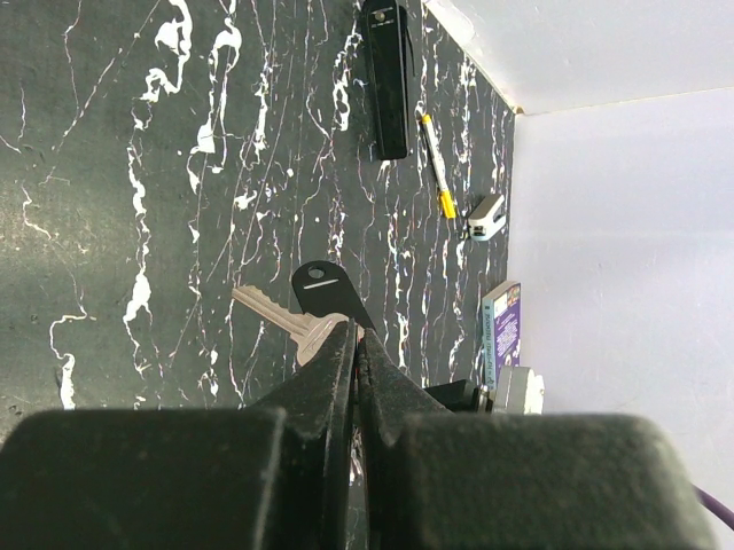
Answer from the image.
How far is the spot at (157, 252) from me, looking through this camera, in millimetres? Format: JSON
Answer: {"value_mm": 267}
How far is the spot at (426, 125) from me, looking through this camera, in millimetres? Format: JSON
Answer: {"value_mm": 537}
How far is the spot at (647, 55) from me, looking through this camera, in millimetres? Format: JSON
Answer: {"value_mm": 651}
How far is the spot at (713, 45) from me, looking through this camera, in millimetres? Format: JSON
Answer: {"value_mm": 615}
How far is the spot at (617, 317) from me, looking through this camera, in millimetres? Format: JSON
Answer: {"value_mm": 781}
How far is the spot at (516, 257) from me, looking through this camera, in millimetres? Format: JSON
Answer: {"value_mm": 880}
